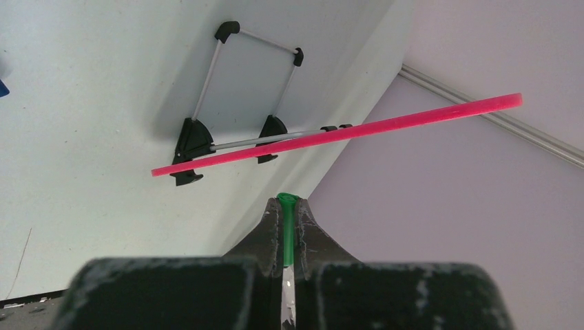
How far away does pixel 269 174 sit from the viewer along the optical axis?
21.72 inches

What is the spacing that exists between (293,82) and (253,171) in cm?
15.9

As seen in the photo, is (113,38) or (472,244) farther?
(472,244)

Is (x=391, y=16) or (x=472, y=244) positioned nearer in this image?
(x=391, y=16)

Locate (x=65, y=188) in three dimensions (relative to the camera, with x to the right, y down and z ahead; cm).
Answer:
(-18.1, 1.8, 23.1)

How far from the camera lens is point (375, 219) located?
2.810 ft

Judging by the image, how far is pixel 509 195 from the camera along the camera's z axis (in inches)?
30.73

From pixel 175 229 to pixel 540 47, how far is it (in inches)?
28.43

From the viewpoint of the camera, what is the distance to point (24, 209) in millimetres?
215

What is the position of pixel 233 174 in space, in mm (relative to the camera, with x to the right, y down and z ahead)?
(-90, 13, 441)

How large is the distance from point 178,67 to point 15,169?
0.442 feet

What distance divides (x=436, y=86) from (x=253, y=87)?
71.9cm

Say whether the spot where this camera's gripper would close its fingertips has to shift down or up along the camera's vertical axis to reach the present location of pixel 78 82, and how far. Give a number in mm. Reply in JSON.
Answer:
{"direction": "up", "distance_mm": 75}

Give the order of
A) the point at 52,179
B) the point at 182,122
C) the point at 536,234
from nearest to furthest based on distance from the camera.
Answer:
1. the point at 52,179
2. the point at 182,122
3. the point at 536,234

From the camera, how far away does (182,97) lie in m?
0.28

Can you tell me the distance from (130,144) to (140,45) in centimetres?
8.8

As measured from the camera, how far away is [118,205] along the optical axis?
288 mm

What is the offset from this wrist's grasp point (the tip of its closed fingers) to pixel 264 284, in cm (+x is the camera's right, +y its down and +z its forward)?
(-0.3, -0.1, -10.4)

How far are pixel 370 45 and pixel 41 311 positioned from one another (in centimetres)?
62.6

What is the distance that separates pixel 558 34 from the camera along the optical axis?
520 mm

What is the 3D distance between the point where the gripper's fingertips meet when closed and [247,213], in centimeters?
44.2

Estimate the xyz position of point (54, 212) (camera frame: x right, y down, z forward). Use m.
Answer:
(-0.193, 0.038, 0.236)

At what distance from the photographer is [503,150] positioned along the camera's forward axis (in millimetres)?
811

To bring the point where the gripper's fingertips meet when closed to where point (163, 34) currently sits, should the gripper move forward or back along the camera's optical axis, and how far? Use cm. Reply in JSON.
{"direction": "forward", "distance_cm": 7.5}

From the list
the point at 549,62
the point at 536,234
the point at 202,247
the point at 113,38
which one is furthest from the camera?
the point at 536,234

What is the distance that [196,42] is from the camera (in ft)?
0.83
